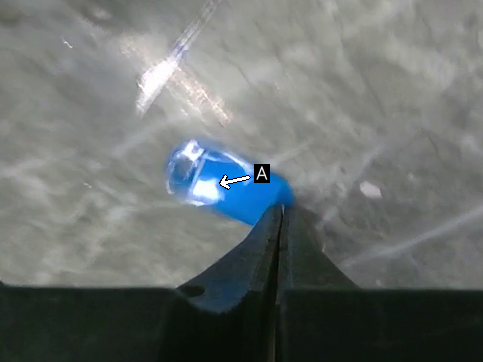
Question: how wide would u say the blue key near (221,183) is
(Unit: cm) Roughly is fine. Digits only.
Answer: 2

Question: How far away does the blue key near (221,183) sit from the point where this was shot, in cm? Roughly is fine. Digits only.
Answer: 15

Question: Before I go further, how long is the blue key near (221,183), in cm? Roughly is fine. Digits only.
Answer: 5

